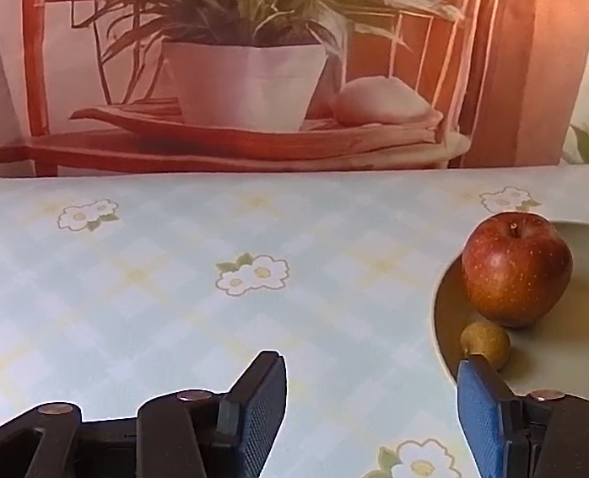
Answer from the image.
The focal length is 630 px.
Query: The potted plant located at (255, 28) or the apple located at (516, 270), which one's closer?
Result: apple
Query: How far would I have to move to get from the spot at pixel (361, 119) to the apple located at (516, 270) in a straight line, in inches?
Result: 11.7
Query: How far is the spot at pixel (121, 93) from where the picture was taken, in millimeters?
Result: 557
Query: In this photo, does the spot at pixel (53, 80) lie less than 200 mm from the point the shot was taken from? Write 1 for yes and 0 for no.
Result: 0
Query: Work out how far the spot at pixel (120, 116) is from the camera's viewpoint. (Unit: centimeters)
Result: 57.1
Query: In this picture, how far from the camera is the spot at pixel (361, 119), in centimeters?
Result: 57.1
